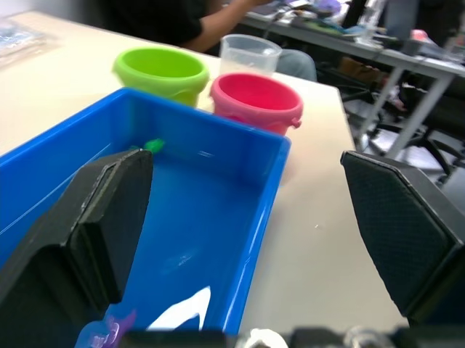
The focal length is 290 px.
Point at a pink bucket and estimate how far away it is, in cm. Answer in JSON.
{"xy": [257, 98], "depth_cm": 41.3}
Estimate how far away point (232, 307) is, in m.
0.15
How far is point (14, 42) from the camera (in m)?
0.53
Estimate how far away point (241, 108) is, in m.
0.33
